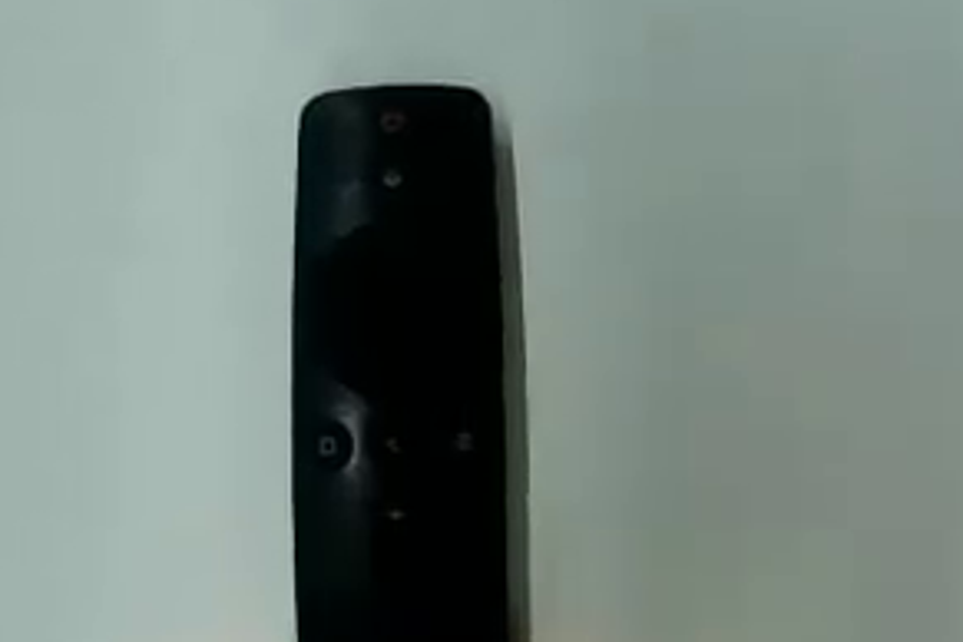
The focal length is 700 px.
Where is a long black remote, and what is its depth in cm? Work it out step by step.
Position in the image: (395, 395)
Edge pixels: (295, 483), (504, 476)
Apparent span = √((504 − 295)² + (483 − 476)²) = 209 px
Actual span ≈ 3.4 cm
Distance from the camera = focal length × actual span / apparent span = 700 × 3.4 / 209 = 11.4 cm
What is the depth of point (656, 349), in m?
0.131
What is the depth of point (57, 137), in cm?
15.6
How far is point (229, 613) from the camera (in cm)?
13.2
